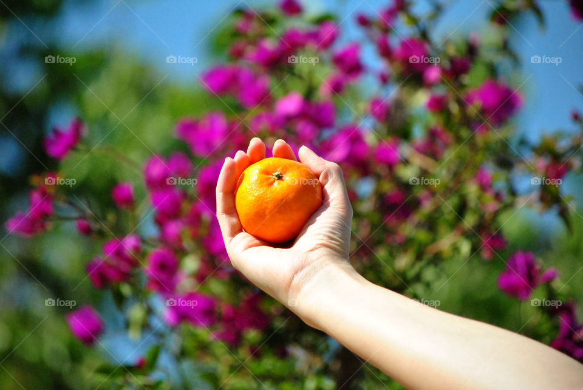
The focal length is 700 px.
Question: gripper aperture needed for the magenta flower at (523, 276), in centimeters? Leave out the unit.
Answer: 5

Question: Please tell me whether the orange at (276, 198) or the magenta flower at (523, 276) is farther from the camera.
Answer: magenta flower

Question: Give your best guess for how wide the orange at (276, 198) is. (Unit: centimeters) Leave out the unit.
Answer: 6

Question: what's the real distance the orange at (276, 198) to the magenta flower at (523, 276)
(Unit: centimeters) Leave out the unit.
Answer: 29

